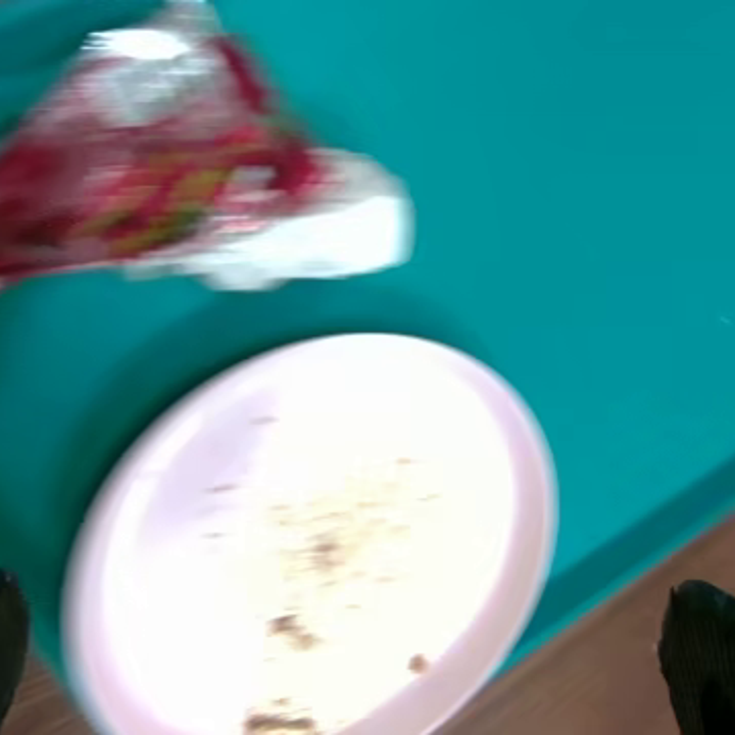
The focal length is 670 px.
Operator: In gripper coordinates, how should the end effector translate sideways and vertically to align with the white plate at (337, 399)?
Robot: 0.3 cm left, then 4.0 cm down
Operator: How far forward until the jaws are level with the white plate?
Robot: Around 13.5 cm
